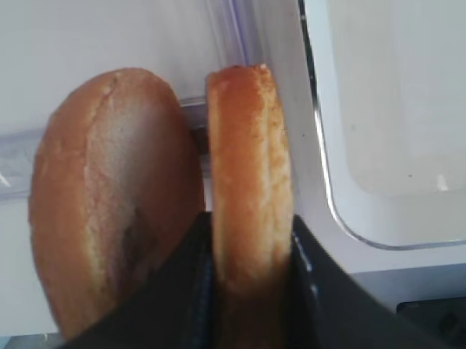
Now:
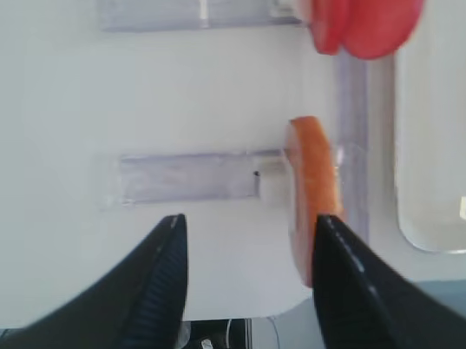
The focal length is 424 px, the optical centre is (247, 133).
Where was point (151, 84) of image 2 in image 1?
out of view
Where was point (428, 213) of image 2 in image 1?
[406, 179]
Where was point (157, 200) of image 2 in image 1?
[3, 196]
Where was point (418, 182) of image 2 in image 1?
[384, 135]
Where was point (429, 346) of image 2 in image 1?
on the gripper
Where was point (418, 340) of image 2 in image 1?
on the gripper
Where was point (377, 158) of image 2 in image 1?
[307, 105]
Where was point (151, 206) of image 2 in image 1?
out of view
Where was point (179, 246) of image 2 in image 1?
on the gripper
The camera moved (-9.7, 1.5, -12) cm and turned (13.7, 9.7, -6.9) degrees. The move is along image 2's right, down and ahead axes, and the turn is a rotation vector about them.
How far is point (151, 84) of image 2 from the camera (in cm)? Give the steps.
Match in image 1: out of view, so can't triangulate
Depth by eye: about 28.1 cm
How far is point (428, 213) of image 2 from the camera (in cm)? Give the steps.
Match in image 1: (406, 179)
Lens distortion: small
Without the rotation = (406, 179) rotated by (-13.7, -9.7, 6.9) degrees = (322, 297)
Shift in x = 322 - 428 = -106 px
Pixels from centre = 322 - 247 = 75 px
Depth = (focal length * move right - pixels from centre * move ahead) / shift = (424 * (-9.7) - 75 * (-12)) / (-106) = (-4112.8 - (-900)) / (-106) = -3212.8 / (-106) = 30.3 cm
